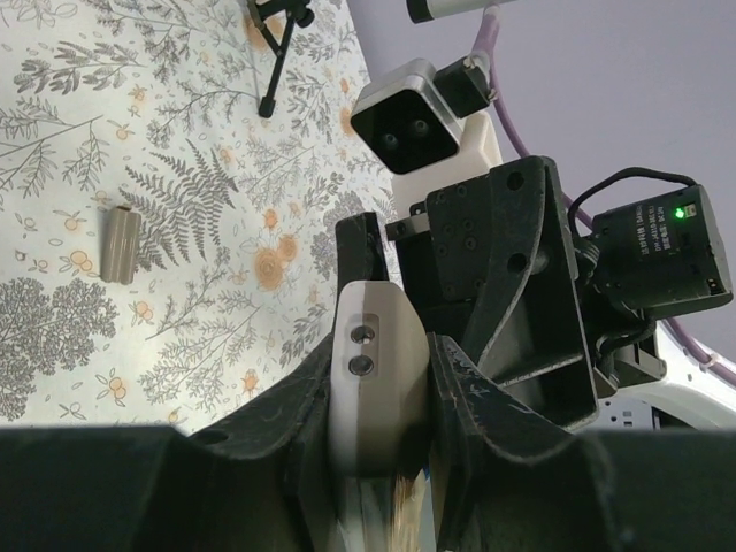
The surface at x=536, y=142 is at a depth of 73.5 cm.
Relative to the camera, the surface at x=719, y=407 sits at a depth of 35.8 cm.
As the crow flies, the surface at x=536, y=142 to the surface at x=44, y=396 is 67.7 cm.
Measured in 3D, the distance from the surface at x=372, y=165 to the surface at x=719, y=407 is 54.7 cm.
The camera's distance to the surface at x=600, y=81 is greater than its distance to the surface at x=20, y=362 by 33.5 cm.
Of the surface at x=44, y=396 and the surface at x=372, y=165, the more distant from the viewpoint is the surface at x=372, y=165.
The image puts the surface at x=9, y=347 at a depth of 32.4 cm.
